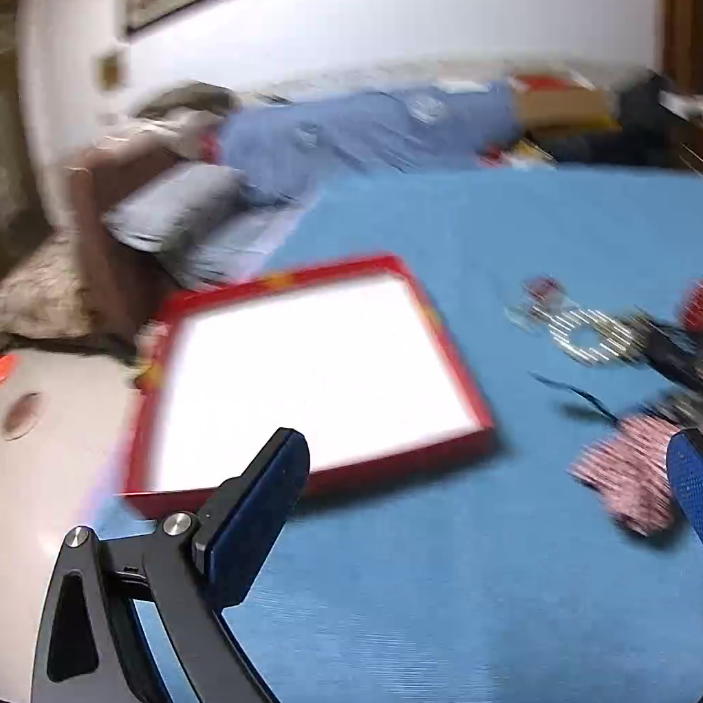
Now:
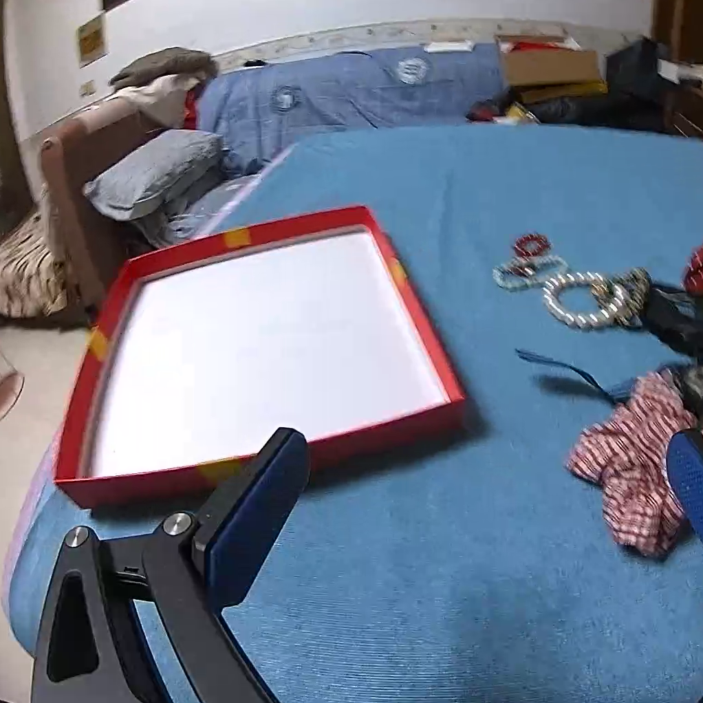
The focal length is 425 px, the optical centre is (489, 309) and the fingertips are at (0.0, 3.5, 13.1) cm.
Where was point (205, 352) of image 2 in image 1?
[255, 385]
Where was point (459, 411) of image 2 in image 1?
[487, 435]
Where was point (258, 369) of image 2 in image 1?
[304, 400]
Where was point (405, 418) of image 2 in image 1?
[438, 442]
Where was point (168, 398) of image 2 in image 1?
[222, 424]
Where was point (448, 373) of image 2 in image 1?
[477, 402]
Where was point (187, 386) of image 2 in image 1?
[240, 413]
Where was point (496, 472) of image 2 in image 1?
[520, 485]
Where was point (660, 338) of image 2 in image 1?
[659, 370]
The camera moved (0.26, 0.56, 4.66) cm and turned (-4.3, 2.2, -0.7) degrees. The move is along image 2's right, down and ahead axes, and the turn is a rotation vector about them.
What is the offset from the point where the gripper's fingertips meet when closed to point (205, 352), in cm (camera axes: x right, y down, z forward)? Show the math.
Same point in image 1: (255, 385)
Lens distortion: too large to triangulate
Depth ≈ 25.7 cm
Right of the camera ≈ -20.6 cm
Down from the camera ≈ 3.1 cm
From the fingertips = (right, down, depth) - fingertips = (-20.6, 3.1, 25.7) - (0.0, 3.5, 13.1) = (-20.6, -0.4, 12.6) cm
Between the fingers? no
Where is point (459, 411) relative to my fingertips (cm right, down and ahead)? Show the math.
Same point in image 1: (487, 435)
Lens distortion: too large to triangulate
Depth ≈ 22.3 cm
Right of the camera ≈ -1.6 cm
Down from the camera ≈ 5.5 cm
From the fingertips = (right, down, depth) - fingertips = (-1.6, 5.5, 22.3) - (0.0, 3.5, 13.1) = (-1.6, 2.0, 9.2) cm
Between the fingers? no
